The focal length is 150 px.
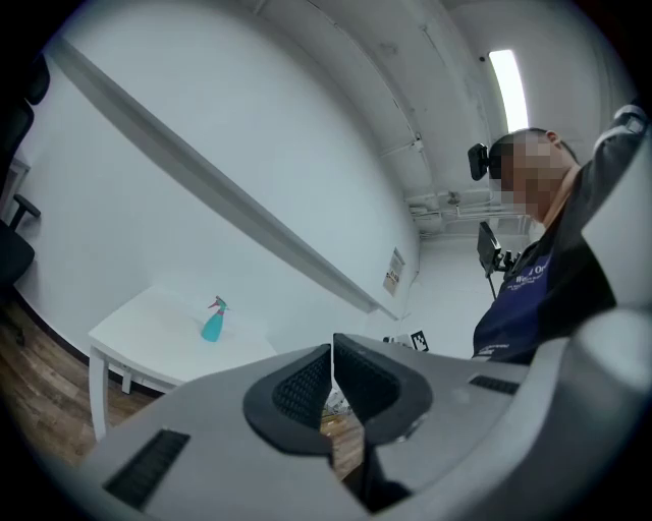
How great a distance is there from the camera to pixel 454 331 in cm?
161.4

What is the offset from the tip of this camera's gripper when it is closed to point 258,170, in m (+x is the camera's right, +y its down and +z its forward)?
(-0.422, -0.576, 0.673)

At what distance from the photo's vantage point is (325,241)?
1.147 metres

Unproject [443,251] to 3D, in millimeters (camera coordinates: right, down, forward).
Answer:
(2024, -132, 2349)

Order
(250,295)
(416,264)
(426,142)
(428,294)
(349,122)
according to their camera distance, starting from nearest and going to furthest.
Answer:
(250,295)
(349,122)
(426,142)
(428,294)
(416,264)

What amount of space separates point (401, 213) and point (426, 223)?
731mm

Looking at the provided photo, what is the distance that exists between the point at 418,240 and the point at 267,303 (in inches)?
106.28

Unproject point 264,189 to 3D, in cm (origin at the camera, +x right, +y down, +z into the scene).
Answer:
(-37.8, -41.0, 82.0)

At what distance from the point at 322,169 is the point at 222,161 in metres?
0.712

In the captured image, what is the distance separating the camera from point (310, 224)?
3.438 feet

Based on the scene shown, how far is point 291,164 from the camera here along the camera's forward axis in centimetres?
92.4

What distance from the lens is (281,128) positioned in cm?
84.3

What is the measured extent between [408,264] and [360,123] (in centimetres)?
206.1

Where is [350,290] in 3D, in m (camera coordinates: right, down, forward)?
(0.240, 0.339, 1.637)

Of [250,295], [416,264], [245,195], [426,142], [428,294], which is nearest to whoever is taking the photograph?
[245,195]

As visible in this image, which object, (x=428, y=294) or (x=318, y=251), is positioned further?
(x=428, y=294)

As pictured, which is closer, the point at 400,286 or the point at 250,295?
the point at 250,295

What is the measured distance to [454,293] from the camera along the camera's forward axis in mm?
1885

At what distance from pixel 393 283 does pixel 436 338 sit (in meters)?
0.994

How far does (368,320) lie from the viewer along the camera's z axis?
73.43 inches

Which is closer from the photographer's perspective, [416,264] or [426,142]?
[426,142]

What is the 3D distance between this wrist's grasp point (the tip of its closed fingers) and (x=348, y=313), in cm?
163.1

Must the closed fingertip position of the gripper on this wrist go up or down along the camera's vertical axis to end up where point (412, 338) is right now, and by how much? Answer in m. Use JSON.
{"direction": "down", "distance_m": 0.121}

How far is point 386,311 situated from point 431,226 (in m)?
1.731

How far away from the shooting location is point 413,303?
2.228m

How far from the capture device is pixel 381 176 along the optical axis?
169.1 centimetres

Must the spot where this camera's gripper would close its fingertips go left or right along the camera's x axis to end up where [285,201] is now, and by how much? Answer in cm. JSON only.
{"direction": "left", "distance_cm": 27.9}
